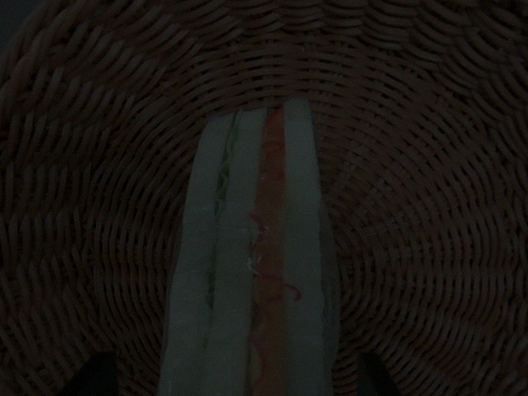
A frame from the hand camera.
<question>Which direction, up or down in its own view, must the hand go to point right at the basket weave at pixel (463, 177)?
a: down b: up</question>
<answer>b</answer>
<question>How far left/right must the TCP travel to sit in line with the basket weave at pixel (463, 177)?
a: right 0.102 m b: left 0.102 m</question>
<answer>a</answer>
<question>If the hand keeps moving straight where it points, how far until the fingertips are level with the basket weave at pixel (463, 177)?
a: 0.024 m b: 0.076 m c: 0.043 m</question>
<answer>c</answer>
